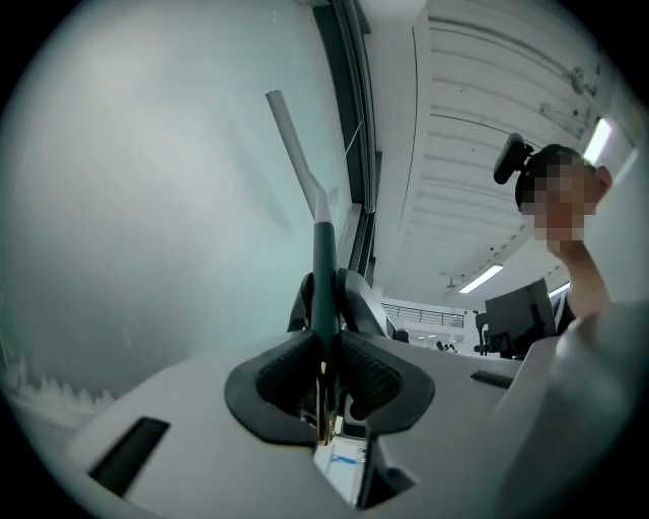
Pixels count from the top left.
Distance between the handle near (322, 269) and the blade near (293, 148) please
10.1 inches.
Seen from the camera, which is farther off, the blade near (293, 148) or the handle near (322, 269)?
The blade.
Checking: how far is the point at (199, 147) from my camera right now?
4.2 inches.
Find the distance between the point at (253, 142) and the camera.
6.5 inches.
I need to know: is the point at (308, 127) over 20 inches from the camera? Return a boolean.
False
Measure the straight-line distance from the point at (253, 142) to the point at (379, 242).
82.3 inches.
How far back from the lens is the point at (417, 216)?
69.1 inches.
